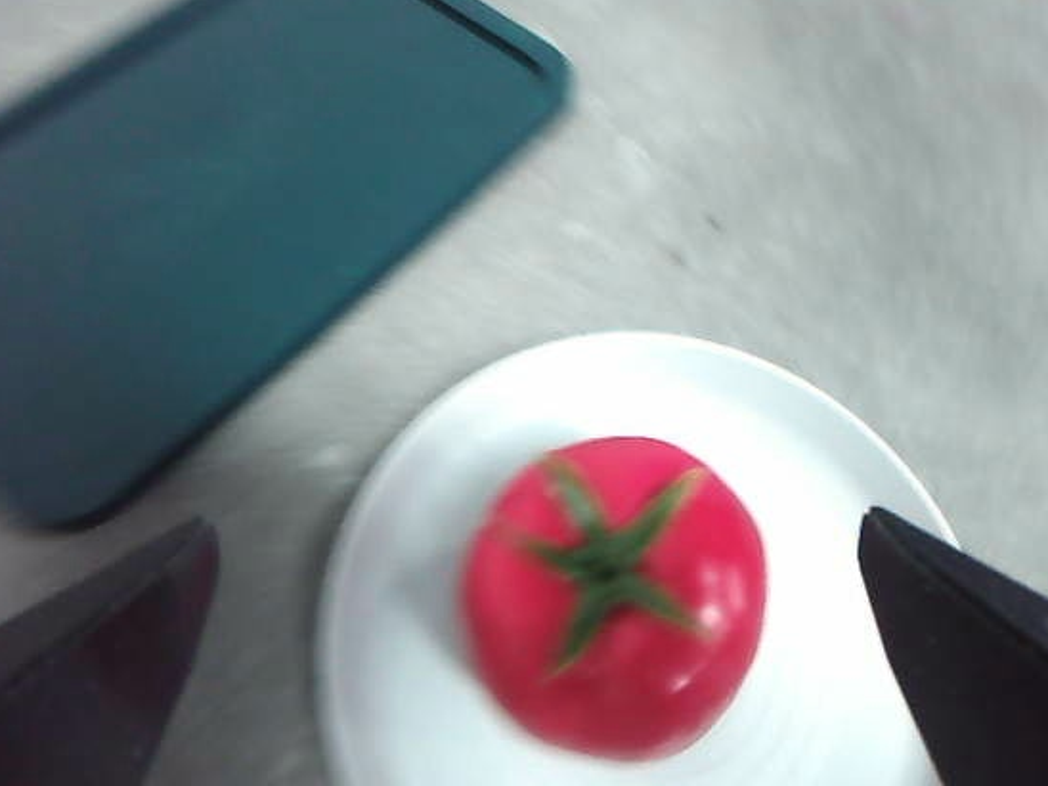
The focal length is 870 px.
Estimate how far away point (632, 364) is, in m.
0.292
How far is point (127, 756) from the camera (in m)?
0.101
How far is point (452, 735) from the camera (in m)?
0.239
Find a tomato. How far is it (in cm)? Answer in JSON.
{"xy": [614, 584], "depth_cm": 20.4}
